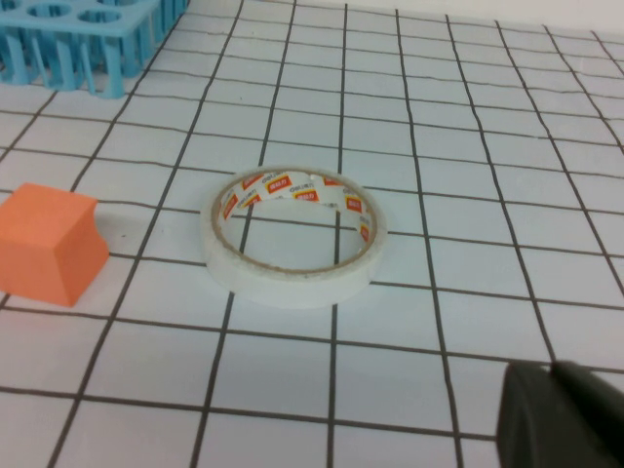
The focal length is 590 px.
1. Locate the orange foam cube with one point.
(48, 245)
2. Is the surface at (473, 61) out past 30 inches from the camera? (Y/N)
N
